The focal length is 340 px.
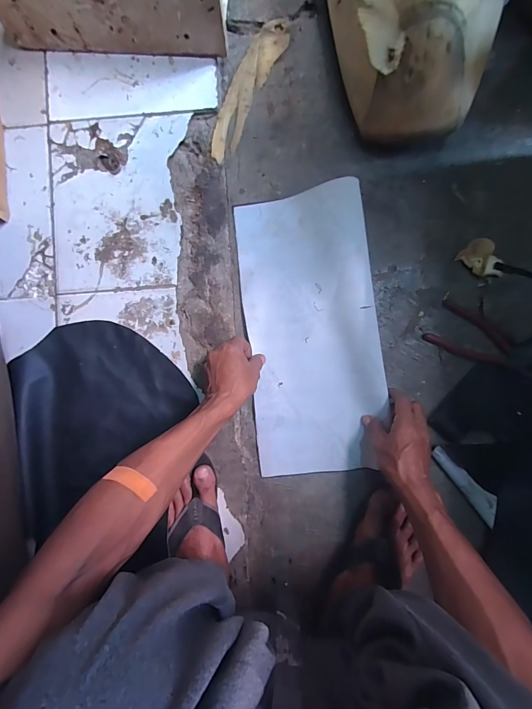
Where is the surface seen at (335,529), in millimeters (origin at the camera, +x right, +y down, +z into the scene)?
(114, 286, 558)

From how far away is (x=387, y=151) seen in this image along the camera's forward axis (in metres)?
0.56

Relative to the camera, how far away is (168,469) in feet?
1.22

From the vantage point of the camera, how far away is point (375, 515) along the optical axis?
52.4 cm

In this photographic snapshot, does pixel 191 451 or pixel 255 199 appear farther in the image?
pixel 255 199

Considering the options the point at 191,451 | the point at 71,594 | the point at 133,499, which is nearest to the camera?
the point at 71,594

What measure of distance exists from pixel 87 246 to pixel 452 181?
0.62m

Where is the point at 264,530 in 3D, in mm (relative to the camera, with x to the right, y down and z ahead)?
(-2, 291, 563)

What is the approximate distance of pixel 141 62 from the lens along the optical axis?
1.897ft

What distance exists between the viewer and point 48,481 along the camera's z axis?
0.55 m

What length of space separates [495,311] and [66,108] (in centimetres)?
79.2

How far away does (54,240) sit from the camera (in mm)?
577

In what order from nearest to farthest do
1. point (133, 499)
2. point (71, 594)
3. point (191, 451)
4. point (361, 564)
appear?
point (71, 594) < point (133, 499) < point (191, 451) < point (361, 564)

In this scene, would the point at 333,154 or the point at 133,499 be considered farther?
the point at 333,154

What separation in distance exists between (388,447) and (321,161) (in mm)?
467

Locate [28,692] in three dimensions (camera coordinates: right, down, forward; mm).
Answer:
(-112, 160, 161)

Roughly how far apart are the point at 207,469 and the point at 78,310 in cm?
34.1

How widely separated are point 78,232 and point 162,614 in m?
0.58

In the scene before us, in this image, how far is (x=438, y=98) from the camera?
0.49 metres

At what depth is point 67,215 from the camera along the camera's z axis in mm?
576

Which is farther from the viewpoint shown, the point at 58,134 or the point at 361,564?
the point at 58,134

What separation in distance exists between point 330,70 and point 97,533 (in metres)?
0.72

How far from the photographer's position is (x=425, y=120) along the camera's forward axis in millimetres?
511
